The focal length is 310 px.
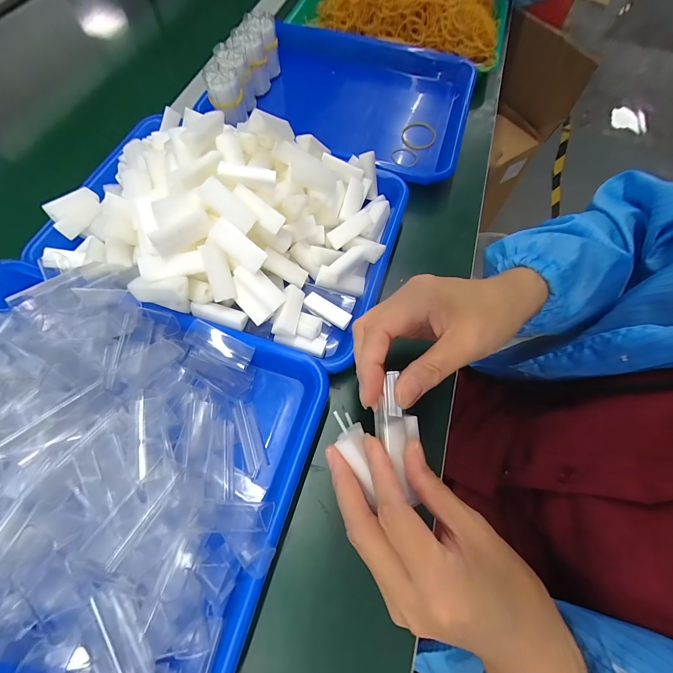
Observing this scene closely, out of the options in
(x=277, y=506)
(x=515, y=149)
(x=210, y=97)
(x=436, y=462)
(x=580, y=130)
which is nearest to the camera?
(x=277, y=506)

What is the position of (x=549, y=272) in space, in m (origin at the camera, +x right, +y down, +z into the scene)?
(0.155, -0.047, 0.228)

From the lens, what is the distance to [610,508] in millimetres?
189

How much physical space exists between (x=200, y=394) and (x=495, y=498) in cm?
28.6

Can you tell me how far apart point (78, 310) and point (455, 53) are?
0.576m

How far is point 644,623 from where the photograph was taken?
15.9cm

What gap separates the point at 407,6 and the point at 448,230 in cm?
36.8

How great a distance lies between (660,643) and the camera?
0.146 m

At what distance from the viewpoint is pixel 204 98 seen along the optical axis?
1.212 feet

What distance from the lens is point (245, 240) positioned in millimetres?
249

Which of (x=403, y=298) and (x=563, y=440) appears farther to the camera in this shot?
(x=563, y=440)

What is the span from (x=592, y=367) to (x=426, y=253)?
0.614ft

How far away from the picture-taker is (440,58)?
450 mm

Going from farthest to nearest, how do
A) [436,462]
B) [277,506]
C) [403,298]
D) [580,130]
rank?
[580,130], [436,462], [277,506], [403,298]

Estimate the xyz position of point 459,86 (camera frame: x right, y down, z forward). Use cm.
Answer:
(17.5, -35.8, 44.8)

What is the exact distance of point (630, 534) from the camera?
0.572 ft

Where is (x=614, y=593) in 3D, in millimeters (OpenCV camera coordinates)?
(153, 142, 173)

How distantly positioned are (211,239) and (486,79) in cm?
49.3

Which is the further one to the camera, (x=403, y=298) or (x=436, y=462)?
(x=436, y=462)

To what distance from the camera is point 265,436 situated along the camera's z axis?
262 mm

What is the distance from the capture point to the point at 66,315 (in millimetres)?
244

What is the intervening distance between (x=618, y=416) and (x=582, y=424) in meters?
0.024
